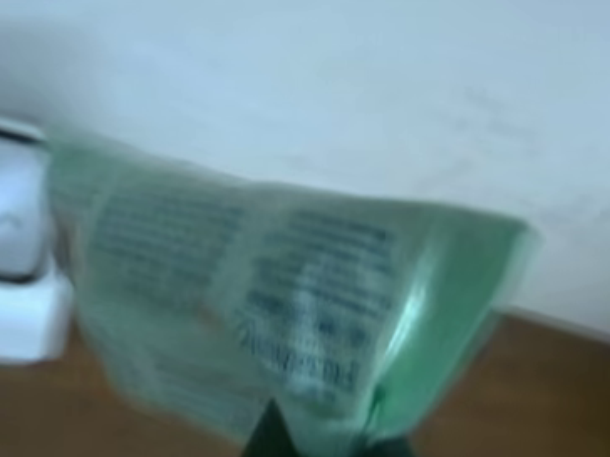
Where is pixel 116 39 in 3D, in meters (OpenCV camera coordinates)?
(-0.107, -0.108, 0.314)

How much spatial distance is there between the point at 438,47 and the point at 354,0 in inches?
2.13

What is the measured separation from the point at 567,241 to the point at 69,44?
39.1cm

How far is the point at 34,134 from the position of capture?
0.322 m

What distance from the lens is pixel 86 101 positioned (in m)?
0.356

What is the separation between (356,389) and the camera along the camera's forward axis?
7.6 cm

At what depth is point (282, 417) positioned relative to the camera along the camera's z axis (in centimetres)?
8.3

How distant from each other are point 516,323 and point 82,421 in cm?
40.3

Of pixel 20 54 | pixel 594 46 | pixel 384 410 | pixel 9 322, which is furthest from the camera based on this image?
pixel 20 54

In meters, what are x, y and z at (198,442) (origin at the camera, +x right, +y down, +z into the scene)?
(-0.070, 0.142, 0.362)

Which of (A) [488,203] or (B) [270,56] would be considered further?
(A) [488,203]

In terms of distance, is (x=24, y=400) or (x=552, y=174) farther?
(x=552, y=174)

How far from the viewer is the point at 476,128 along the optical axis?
1.121 ft

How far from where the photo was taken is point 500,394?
48.6 centimetres

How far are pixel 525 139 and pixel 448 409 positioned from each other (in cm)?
23.8

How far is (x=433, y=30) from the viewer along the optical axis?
0.287m

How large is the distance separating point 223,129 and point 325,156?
0.072 meters

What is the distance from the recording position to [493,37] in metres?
0.286

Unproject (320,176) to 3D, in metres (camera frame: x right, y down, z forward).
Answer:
(0.012, -0.038, 0.397)

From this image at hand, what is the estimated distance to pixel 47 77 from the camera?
0.343 metres

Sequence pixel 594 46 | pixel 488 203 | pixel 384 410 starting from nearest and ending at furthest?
pixel 384 410
pixel 594 46
pixel 488 203

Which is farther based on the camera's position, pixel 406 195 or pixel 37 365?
pixel 406 195
